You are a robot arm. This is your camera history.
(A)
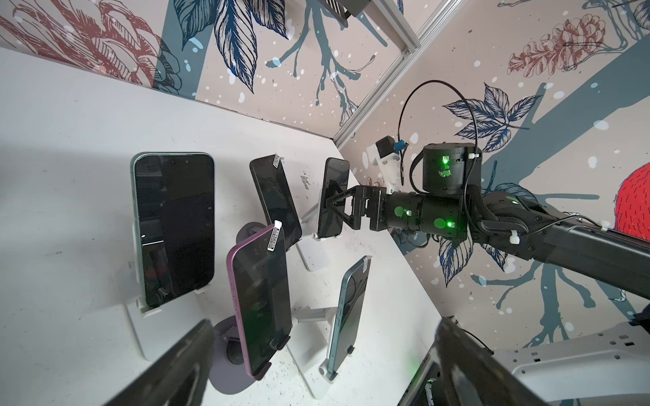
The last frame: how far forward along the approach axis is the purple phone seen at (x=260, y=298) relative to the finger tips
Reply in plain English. 107 mm forward.
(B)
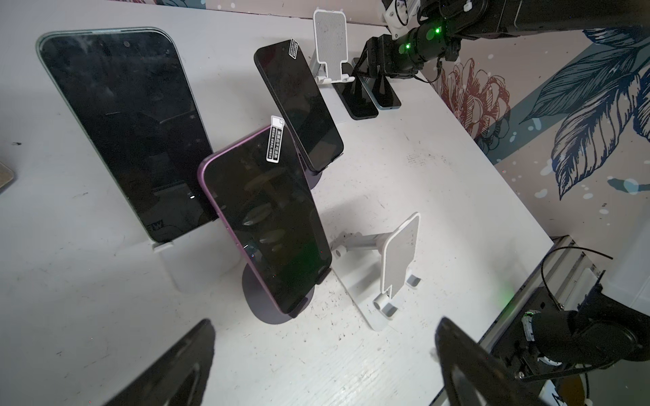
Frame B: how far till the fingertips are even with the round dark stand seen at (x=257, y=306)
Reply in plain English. The round dark stand seen at (x=257, y=306): 118 mm.
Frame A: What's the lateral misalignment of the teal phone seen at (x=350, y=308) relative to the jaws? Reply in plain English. Something like 37 mm right.
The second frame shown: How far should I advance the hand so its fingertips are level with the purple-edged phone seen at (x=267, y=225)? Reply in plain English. About 84 mm along the axis.
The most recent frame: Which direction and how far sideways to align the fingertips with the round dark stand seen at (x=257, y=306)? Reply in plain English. Close to 73 mm left.
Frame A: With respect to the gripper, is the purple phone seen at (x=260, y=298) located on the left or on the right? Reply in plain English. Confirmed: left.
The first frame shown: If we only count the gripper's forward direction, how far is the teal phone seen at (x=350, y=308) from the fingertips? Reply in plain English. 146 mm ahead.
